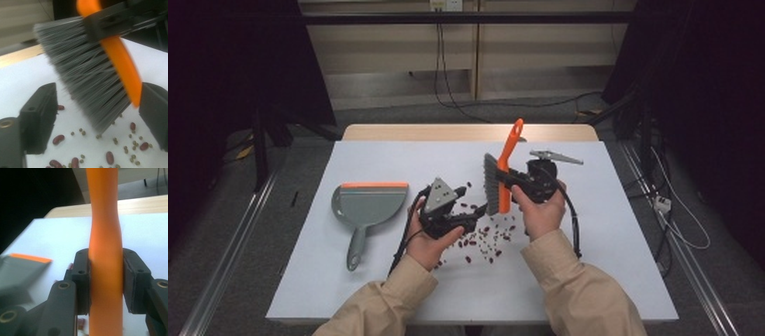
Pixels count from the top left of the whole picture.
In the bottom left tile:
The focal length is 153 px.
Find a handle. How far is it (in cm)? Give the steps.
Position in the image: (105, 248)
Opposite edges: (88, 252), (122, 251)
Apparent size = sqrt((122 - 88)^2 + (252 - 251)^2) = 34 px
Real size ≈ 2.0 cm
Distance = focal length * real size / apparent size = 153 * 2.0 / 34 = 9.0 cm
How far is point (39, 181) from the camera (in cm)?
125.0
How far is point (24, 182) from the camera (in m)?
1.208
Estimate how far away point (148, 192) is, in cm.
158.0
